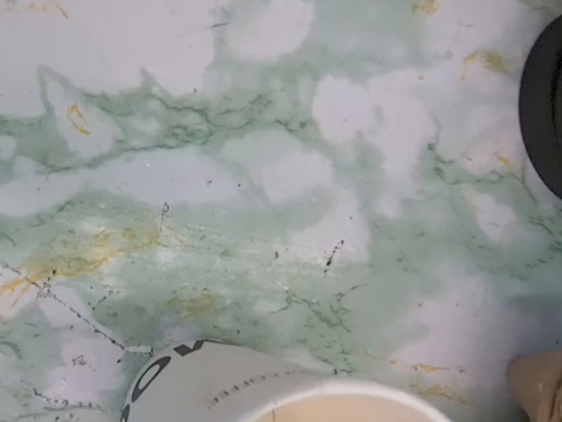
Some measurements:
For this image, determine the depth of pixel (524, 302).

29.4 cm.

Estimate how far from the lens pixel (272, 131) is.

24.3 cm.

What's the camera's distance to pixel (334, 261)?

25.5 cm.

